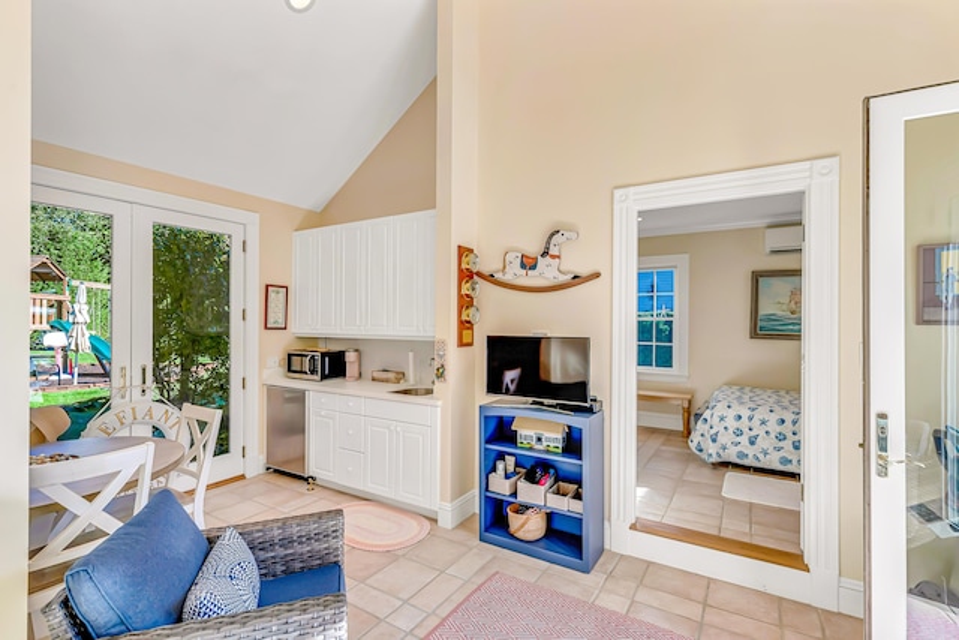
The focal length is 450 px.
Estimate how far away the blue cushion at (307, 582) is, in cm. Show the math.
Edges: (259, 593), (343, 576)
True size ≈ 31.2 cm
Size in the image = sqrt((343 - 259)^2 + (593 - 576)^2) = 86 px
Distance = focal length * true size / size in the image = 450 * 31.2 / 86 = 163.3 cm
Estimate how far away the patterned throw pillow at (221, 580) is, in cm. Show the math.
Edges: (232, 527), (184, 622)
True size ≈ 33.0 cm
Size in the image = sqrt((232 - 184)^2 + (622 - 527)^2) = 106 px
Distance = focal length * true size / size in the image = 450 * 33.0 / 106 = 140.1 cm
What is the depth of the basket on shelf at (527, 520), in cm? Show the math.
Edges: (507, 522), (547, 522)
True size ≈ 25.3 cm
Size in the image = 547 - 507 = 40 px
Distance = focal length * true size / size in the image = 450 * 25.3 / 40 = 284.6 cm
